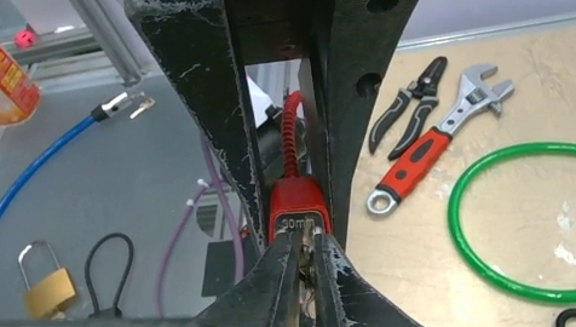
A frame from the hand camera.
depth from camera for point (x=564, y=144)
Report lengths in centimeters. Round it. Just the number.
56

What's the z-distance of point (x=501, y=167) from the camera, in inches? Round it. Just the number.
23

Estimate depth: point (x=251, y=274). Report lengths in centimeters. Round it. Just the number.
11

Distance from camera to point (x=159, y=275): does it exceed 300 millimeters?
Yes.

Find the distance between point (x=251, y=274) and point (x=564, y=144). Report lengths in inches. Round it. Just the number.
22

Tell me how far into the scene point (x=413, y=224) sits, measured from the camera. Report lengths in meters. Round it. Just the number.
0.57

